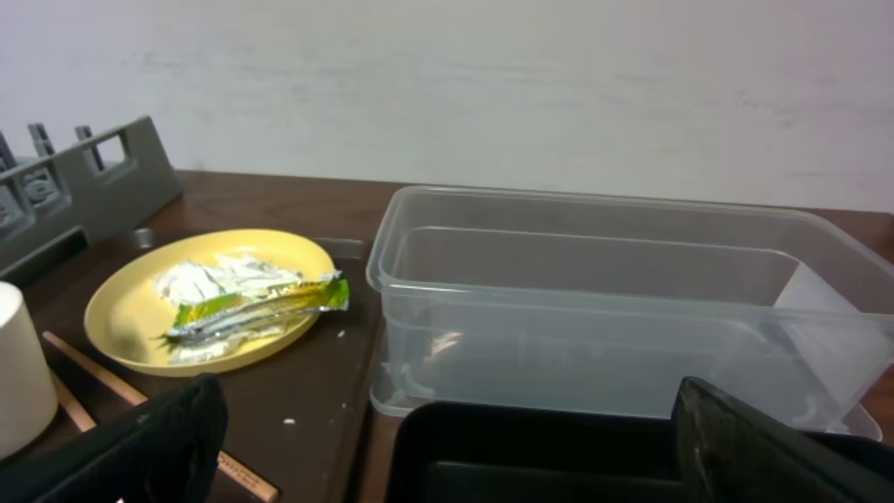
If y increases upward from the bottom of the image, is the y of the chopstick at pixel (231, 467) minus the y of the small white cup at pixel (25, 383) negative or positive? negative
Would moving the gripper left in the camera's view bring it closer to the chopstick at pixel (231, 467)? yes
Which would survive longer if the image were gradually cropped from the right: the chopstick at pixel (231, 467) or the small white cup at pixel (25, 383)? the small white cup
